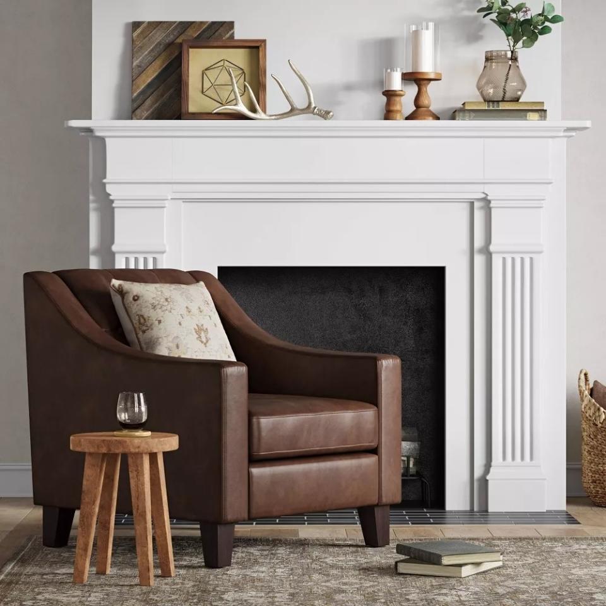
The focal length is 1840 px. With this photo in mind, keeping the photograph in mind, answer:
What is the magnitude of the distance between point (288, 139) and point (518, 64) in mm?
982

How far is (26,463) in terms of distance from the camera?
8.05 metres

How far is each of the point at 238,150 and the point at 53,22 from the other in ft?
4.43

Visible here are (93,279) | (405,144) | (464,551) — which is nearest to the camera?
(464,551)

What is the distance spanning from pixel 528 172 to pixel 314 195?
85cm

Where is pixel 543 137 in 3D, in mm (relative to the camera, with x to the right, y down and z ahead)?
(949, -653, 7240)

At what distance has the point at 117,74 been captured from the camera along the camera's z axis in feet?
24.5

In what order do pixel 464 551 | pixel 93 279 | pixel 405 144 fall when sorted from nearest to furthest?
1. pixel 464 551
2. pixel 93 279
3. pixel 405 144

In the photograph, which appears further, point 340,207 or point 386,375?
point 340,207

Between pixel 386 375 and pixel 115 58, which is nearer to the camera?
pixel 386 375

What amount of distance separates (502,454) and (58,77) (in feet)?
8.53

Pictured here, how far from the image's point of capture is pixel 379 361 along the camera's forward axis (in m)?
5.76

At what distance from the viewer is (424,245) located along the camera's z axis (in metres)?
7.35

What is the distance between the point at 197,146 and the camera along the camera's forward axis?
7.25 meters

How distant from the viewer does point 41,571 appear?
17.1 feet

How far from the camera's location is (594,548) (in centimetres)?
576

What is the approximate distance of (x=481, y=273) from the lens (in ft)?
24.0

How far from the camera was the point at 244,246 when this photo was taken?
7.33 m

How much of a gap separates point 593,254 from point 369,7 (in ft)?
5.08

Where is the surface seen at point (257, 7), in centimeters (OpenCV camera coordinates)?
(-19, -121, 750)

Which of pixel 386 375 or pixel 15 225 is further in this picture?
pixel 15 225

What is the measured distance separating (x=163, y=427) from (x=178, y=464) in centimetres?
12

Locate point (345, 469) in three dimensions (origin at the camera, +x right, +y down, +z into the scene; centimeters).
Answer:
(13, 51, 556)
